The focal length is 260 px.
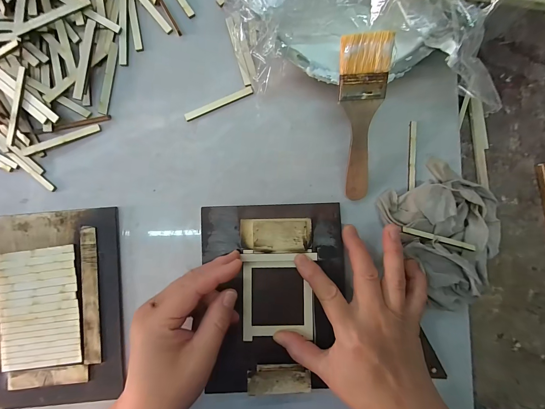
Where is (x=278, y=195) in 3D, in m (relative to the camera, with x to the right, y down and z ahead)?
(0.006, -0.009, 0.283)

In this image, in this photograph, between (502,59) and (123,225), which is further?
(502,59)

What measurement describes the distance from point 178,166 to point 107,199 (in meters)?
0.085

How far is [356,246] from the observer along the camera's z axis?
0.254m

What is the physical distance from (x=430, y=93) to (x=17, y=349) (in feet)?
1.679

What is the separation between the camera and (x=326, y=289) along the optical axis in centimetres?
24.2

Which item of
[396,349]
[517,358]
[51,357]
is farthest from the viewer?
[517,358]

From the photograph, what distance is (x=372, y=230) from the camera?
0.942 feet

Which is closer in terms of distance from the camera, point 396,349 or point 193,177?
point 396,349

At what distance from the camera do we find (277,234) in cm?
26.6

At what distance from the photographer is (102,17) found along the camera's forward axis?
0.927ft

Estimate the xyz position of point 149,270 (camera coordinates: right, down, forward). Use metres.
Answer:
(-0.131, 0.070, 0.279)

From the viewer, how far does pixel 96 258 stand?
0.902 feet

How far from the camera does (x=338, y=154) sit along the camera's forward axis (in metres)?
0.289

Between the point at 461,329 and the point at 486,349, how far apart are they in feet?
0.147

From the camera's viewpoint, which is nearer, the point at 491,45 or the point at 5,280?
the point at 5,280

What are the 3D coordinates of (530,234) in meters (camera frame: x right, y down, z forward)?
(0.299, 0.035, 0.301)

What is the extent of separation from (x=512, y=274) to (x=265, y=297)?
284mm

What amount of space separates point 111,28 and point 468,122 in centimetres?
41.5

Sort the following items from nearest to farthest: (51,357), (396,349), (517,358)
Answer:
(396,349) < (51,357) < (517,358)

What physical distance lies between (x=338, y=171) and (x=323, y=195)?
0.032 meters

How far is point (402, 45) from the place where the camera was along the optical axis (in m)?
0.245

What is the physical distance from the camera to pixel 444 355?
0.924ft
